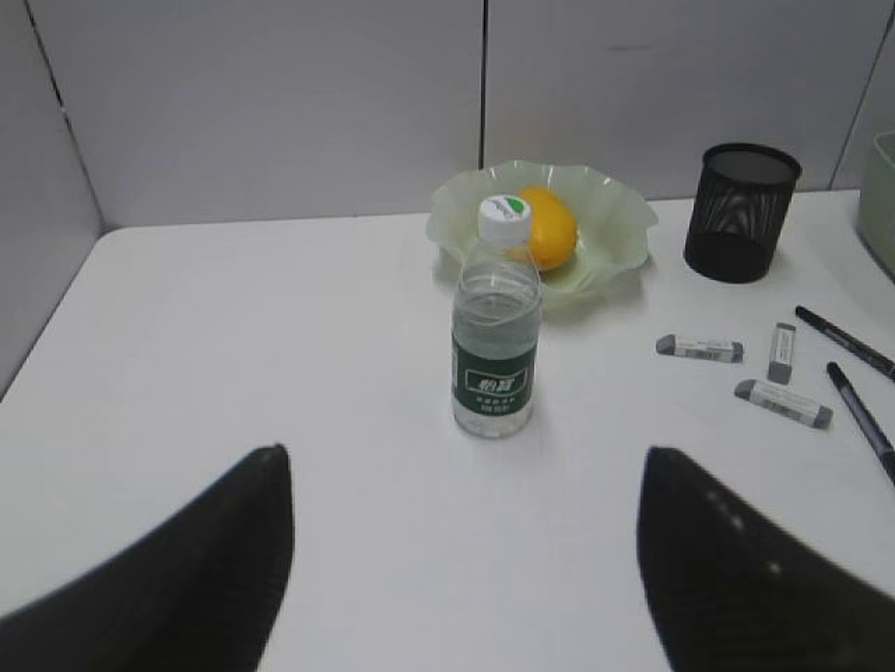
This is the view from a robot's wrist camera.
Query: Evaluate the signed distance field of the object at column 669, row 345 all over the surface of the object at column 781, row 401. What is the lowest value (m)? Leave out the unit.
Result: 0.030
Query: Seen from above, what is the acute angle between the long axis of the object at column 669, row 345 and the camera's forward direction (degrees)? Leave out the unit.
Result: 75
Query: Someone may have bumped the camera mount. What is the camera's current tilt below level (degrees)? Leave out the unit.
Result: 40
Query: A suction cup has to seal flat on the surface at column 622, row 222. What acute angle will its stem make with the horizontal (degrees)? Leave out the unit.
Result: 28
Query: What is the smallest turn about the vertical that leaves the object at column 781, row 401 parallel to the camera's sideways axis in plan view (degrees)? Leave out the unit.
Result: 36
